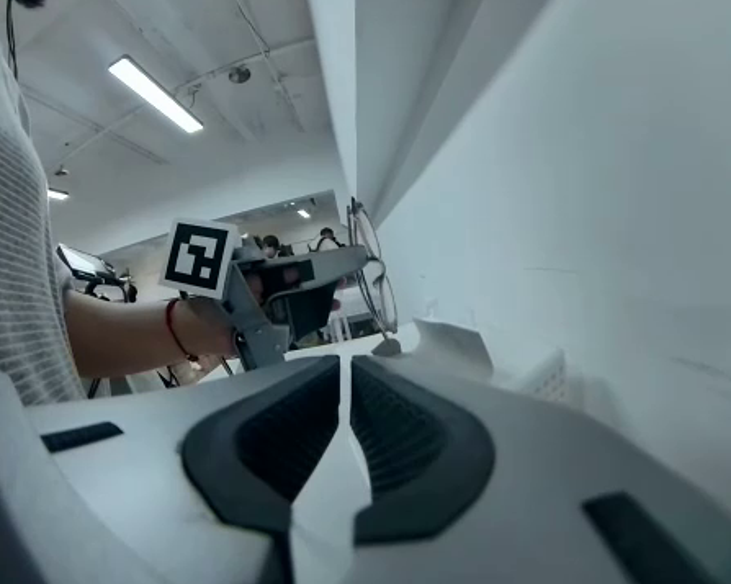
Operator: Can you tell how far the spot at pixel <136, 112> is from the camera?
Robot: It's about 1671 mm away.
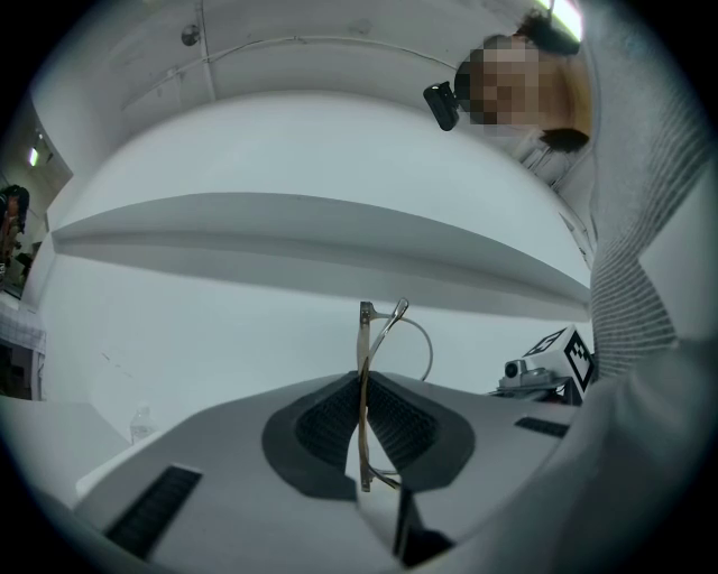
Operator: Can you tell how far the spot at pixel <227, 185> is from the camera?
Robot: It's about 295 mm away.
